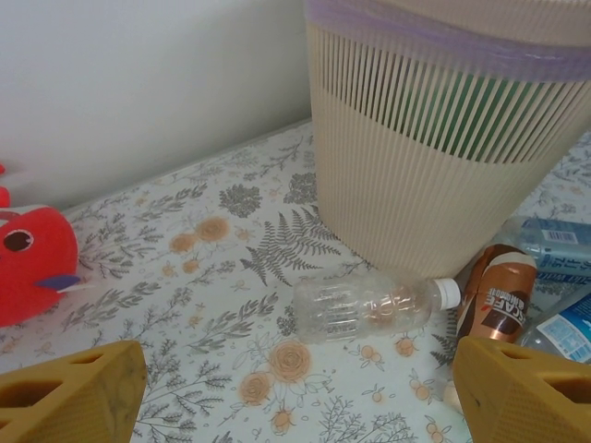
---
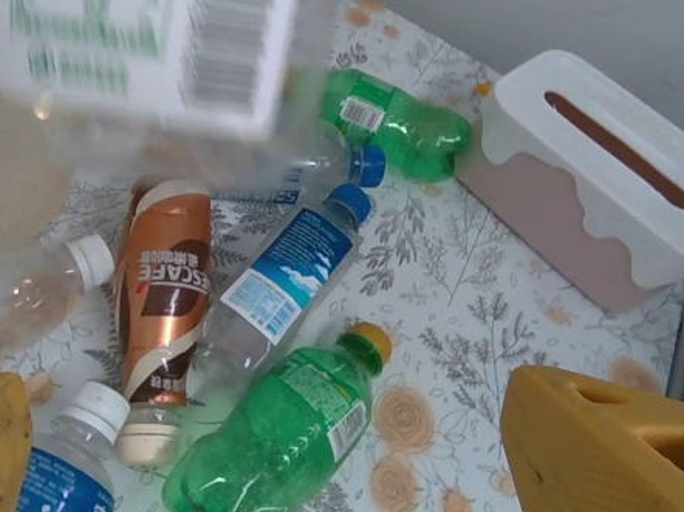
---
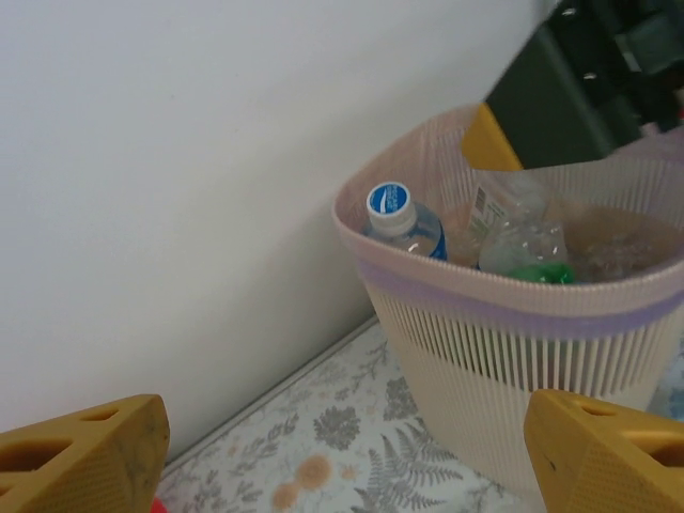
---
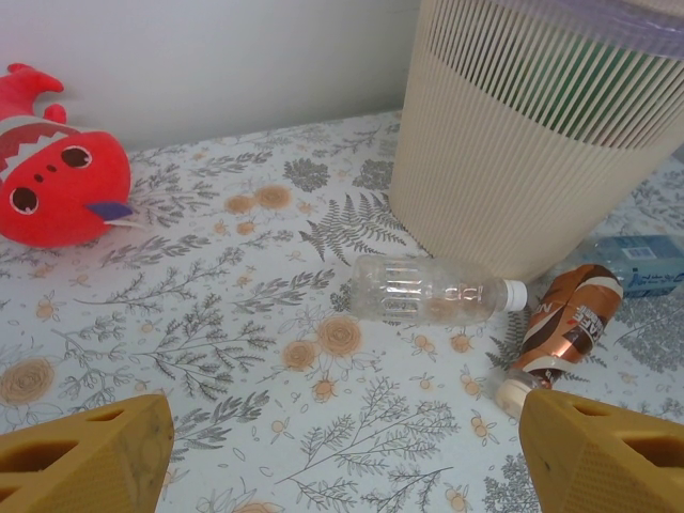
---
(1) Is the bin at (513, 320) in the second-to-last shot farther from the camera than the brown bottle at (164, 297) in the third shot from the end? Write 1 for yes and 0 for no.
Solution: 0
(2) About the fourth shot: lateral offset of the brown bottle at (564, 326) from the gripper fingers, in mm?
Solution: 194mm to the right.
